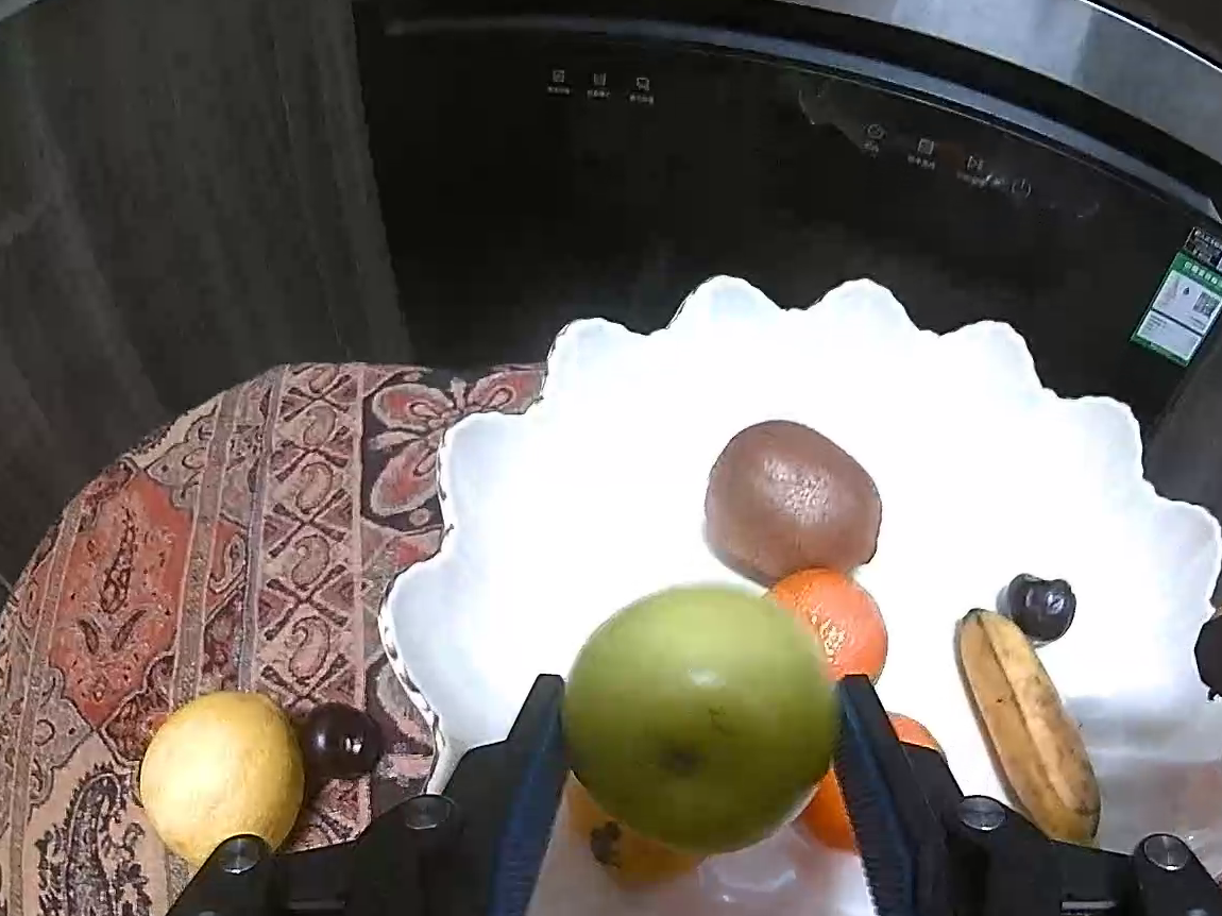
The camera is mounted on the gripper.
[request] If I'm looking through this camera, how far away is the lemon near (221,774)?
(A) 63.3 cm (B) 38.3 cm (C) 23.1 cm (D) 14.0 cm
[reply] (D)
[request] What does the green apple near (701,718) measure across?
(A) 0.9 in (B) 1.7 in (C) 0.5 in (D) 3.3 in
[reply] (B)
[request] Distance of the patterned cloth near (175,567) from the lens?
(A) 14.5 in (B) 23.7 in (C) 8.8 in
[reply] (C)
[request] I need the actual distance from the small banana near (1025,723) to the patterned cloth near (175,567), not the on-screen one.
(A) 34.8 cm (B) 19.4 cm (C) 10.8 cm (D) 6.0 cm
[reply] (A)
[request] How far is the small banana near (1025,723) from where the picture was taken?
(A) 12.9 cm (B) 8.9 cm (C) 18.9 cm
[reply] (C)
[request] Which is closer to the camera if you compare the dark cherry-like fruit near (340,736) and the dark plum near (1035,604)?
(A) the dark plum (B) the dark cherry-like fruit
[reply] (B)
